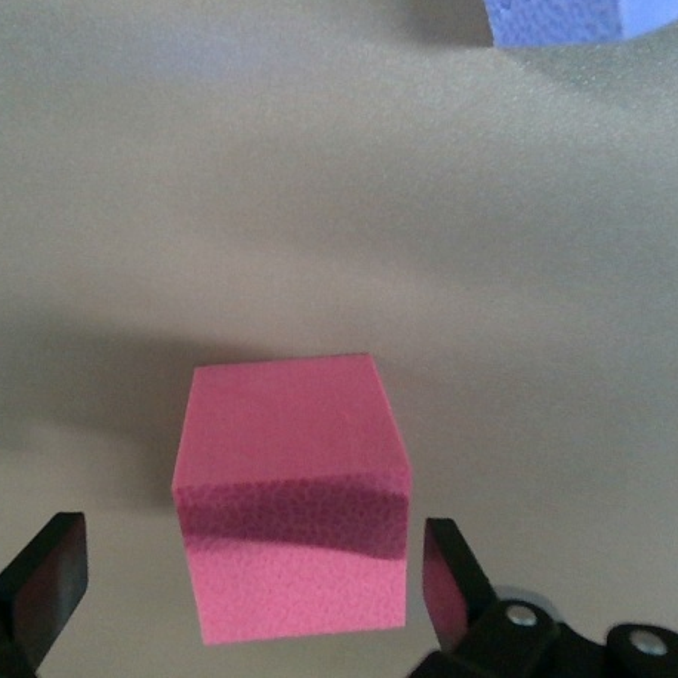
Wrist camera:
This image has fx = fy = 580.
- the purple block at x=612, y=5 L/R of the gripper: right
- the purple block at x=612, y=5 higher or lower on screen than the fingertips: higher
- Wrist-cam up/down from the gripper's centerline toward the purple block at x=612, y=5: up
